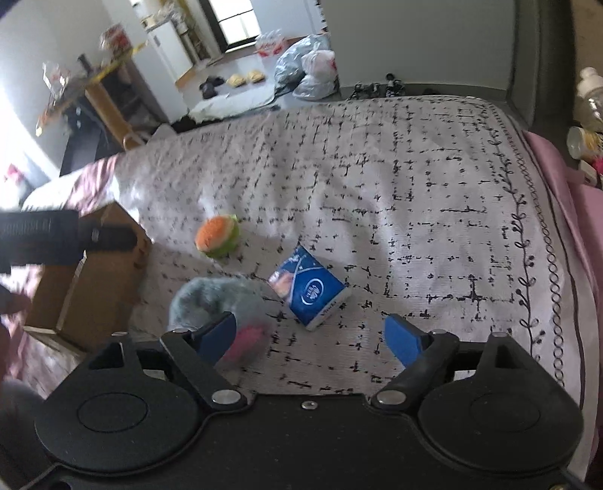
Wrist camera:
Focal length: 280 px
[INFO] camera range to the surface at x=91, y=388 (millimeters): 47
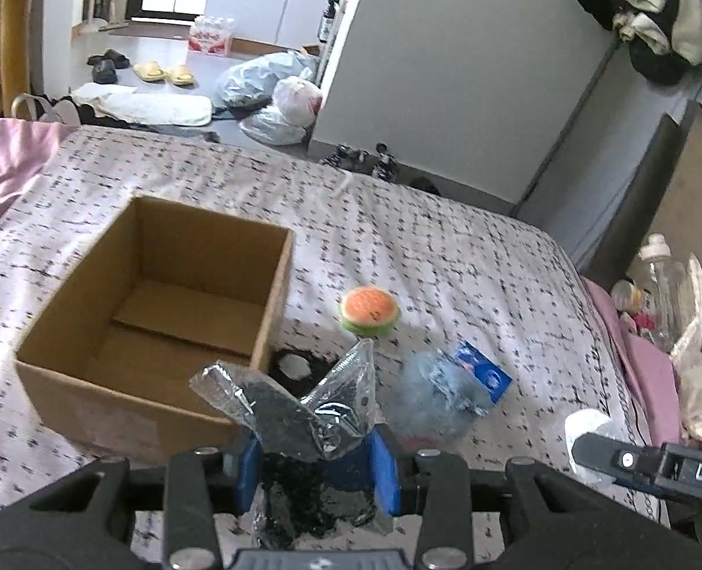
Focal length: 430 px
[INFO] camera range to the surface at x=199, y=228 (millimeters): 351
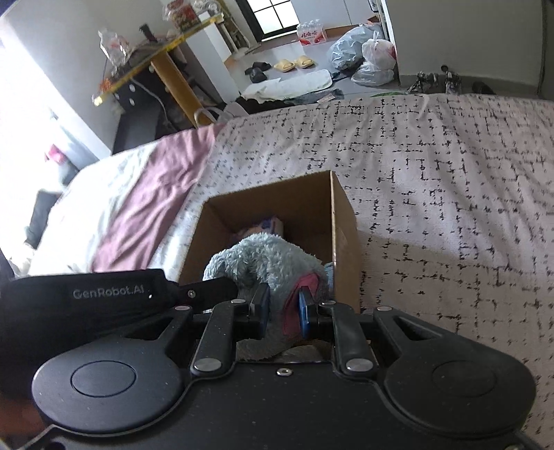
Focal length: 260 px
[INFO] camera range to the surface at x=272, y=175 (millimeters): 403
